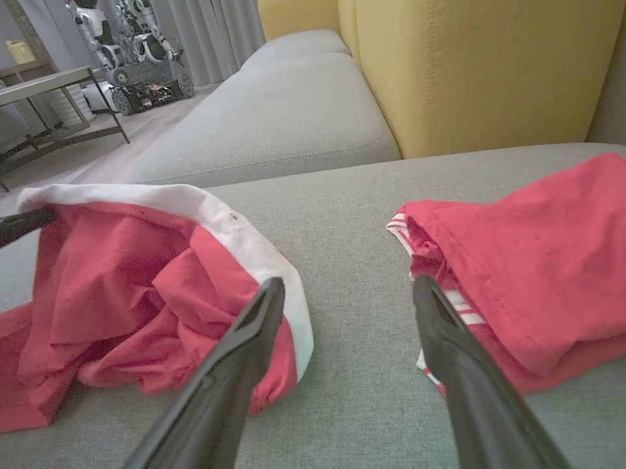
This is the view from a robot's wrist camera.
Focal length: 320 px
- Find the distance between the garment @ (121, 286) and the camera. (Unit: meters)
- Looks like 0.203 m.
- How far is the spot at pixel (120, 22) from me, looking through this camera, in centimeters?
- Its depth is about 307.8 cm.
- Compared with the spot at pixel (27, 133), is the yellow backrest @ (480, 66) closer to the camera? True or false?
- true
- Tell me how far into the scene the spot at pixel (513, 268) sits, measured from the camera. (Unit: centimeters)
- About 17.7 cm from the camera.
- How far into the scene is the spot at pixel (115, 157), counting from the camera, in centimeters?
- The spot at pixel (115, 157) sits about 205.9 cm away.
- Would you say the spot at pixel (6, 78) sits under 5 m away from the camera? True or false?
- true
